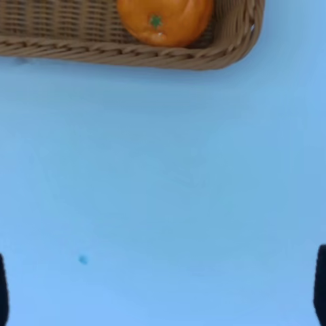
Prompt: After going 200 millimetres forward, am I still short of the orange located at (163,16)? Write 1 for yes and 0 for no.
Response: 1

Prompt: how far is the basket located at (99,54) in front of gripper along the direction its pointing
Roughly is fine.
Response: 244 millimetres

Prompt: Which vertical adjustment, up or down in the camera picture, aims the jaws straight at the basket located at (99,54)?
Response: up

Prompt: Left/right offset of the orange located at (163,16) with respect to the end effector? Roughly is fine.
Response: 10 millimetres to the right

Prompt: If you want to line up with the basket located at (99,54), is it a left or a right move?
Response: left

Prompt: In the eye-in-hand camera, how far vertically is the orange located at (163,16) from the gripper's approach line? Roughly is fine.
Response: 58 millimetres up

